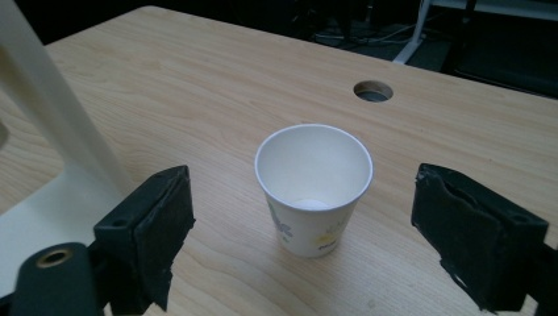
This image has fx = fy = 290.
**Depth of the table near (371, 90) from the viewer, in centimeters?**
38.3 cm

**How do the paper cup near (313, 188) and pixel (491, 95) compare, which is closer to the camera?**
The paper cup near (313, 188)

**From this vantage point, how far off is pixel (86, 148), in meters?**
0.187 m

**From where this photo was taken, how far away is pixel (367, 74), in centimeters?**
39.6 cm

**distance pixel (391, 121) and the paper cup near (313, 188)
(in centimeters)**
15.1 cm

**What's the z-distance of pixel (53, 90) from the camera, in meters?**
0.158 m

